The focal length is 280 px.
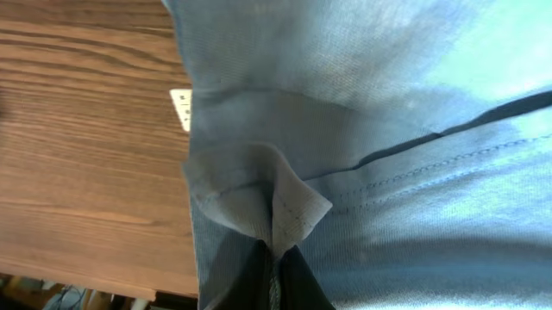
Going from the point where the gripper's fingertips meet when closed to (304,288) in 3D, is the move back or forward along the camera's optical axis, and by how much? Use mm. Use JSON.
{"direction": "back", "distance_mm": 33}

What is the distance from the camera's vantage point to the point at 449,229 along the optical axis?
146 mm

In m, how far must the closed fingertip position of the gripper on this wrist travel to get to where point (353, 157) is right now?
0.067

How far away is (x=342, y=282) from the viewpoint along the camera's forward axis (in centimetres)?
14.9

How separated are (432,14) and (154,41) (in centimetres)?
10.8

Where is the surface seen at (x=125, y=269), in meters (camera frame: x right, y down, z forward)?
(-0.189, 0.142, 0.346)

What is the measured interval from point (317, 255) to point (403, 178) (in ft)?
0.195

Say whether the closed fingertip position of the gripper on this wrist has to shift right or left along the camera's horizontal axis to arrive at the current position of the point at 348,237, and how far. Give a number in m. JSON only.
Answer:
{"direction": "right", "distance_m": 0.039}

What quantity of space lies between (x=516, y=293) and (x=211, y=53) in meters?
0.187

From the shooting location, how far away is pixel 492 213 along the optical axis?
0.460 feet

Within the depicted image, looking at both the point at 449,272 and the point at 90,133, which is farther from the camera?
the point at 90,133

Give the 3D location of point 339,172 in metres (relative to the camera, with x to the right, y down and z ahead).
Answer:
(0.032, 0.008, 0.143)

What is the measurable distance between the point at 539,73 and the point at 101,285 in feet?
1.723

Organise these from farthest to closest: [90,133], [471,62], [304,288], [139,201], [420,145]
[139,201] → [90,133] → [420,145] → [471,62] → [304,288]

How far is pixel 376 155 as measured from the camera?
5.39 inches

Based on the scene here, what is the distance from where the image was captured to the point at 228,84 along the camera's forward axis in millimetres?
125

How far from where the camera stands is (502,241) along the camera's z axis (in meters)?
0.144

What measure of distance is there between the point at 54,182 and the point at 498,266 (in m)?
0.303

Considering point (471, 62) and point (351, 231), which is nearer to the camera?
point (471, 62)

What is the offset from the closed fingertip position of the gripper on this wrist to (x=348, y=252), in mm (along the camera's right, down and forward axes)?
(40, 19, 55)

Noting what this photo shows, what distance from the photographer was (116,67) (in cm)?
13.2

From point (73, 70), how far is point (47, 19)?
2.4 centimetres

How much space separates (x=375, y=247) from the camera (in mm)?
150

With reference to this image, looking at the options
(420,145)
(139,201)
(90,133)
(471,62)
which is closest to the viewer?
(471,62)

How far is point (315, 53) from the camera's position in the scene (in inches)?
4.31

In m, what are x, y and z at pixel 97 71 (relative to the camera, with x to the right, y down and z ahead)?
(-0.088, -0.041, 0.135)
